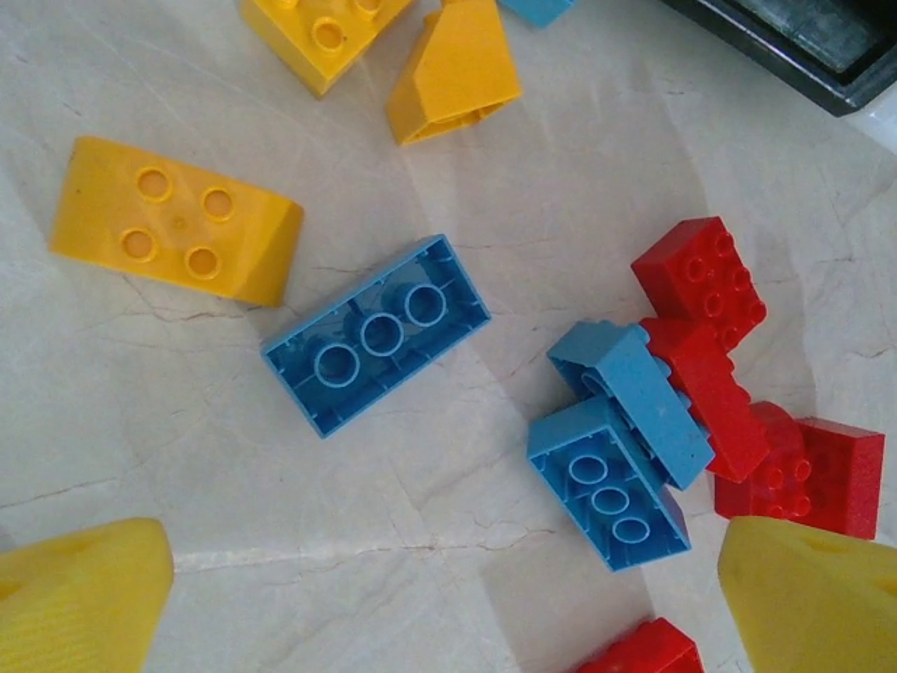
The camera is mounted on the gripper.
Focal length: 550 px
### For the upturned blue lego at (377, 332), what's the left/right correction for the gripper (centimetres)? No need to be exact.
2 cm left.

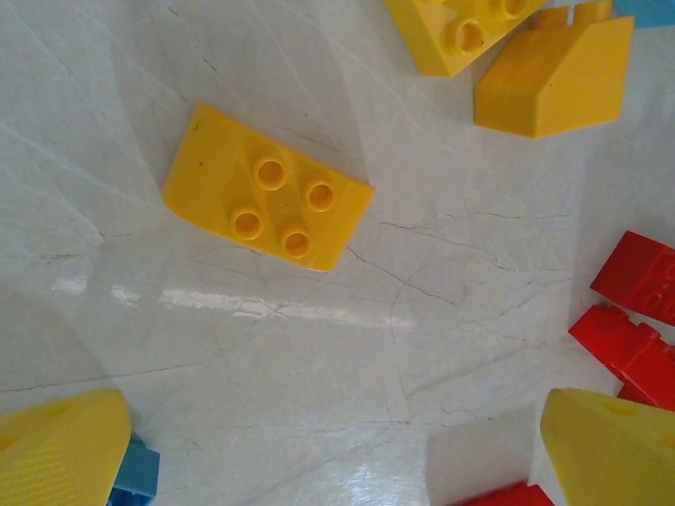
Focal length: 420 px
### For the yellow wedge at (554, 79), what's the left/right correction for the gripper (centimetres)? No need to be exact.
6 cm right.

